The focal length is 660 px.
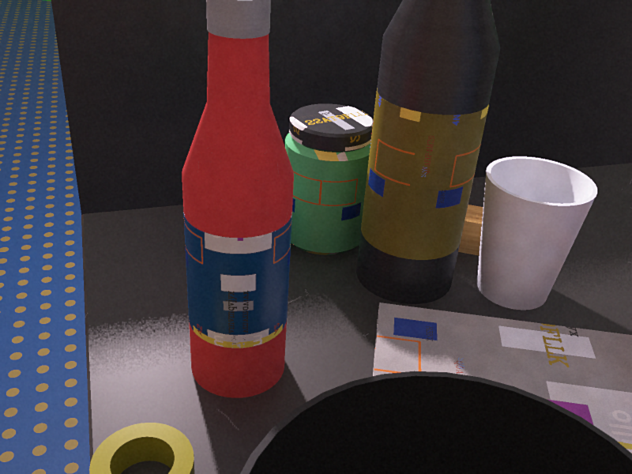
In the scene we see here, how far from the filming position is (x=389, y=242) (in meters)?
0.476

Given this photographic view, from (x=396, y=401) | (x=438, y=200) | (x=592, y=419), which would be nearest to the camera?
(x=396, y=401)

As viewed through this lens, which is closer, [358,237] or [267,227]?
[267,227]

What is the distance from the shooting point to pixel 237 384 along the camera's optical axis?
399 millimetres

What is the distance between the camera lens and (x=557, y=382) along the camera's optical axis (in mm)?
417

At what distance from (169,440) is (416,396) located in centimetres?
13.7

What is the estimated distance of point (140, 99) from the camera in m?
0.761

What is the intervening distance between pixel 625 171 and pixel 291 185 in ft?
1.699

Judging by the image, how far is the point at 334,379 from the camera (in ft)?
1.390

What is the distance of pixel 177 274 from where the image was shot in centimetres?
51.1

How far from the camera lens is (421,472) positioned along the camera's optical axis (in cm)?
32.5

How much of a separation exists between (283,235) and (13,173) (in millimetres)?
1812

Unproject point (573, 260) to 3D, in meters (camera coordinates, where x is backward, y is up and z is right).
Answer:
(-0.564, -0.020, 0.219)

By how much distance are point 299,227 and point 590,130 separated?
640 millimetres

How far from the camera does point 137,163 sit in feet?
2.625

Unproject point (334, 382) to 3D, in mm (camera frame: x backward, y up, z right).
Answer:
(-421, -93, 12)

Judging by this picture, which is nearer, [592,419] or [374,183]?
[592,419]
